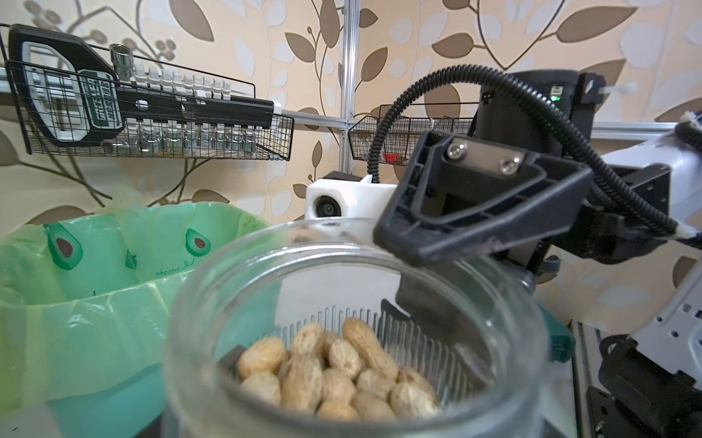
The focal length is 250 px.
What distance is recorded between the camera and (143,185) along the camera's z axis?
1.590ft

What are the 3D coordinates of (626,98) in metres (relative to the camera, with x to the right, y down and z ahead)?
(0.526, -0.215, 0.463)

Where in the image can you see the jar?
[227,303]

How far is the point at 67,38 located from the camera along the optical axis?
0.268m

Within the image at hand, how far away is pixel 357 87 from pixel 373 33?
0.492 ft

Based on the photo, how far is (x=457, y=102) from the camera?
0.648m

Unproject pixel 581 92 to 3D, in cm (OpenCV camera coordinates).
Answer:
(14.2, -7.2, 14.9)

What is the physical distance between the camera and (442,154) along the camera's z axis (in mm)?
105

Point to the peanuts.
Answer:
(334, 375)

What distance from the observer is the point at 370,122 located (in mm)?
771

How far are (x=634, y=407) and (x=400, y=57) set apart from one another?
0.816 metres

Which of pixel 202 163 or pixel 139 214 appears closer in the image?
pixel 139 214

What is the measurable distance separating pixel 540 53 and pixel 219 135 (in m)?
0.680

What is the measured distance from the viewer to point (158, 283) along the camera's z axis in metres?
0.182

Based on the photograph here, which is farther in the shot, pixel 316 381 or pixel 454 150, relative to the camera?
pixel 454 150

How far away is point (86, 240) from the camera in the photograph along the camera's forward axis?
0.953ft

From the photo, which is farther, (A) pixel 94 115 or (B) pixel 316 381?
(A) pixel 94 115

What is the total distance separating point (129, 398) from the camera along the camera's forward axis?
19.5 cm

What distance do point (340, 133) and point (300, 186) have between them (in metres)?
0.246
